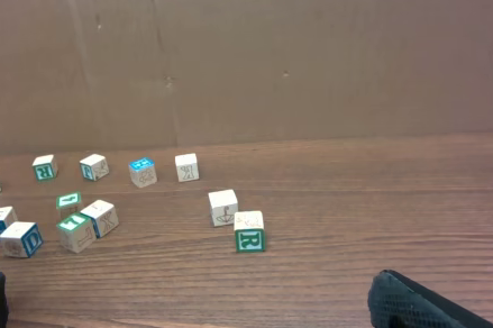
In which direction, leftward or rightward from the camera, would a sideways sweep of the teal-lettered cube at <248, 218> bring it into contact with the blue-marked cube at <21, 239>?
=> Leftward.
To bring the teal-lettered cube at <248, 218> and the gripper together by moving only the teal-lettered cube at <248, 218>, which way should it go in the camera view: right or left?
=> Left.
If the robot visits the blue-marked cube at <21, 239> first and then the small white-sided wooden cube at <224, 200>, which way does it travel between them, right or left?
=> Right.
